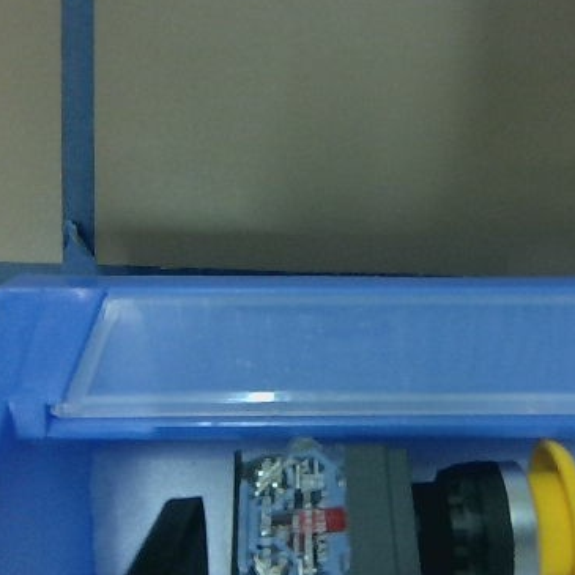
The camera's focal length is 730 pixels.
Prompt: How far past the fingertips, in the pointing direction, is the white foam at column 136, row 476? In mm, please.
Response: Approx. 43 millimetres.

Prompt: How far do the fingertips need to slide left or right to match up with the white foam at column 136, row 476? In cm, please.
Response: 7.7 centimetres left, approximately.

